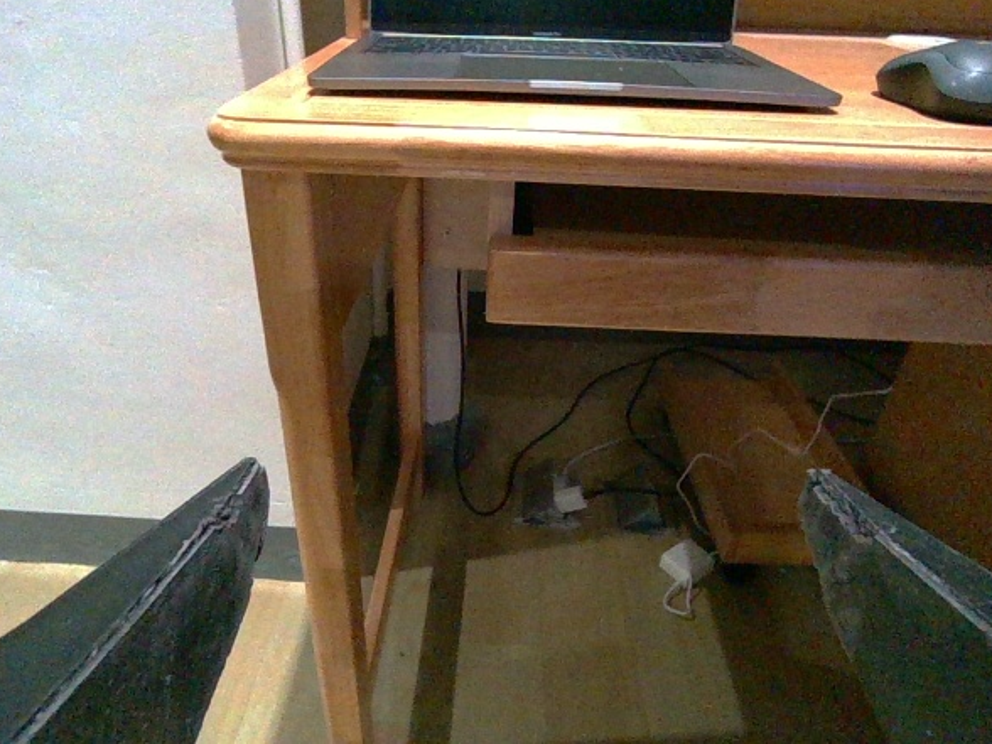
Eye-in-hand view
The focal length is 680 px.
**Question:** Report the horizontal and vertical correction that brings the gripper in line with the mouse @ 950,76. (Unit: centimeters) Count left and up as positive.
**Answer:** -25.4, 1.6

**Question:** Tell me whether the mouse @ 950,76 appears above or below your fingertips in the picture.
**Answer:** above

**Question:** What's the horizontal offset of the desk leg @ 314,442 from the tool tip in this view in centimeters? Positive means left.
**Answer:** 11.3

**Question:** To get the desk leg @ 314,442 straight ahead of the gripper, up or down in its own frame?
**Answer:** down

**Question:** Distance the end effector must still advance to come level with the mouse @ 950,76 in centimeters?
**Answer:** 31.4

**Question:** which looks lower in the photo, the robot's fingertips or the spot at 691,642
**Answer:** the spot at 691,642

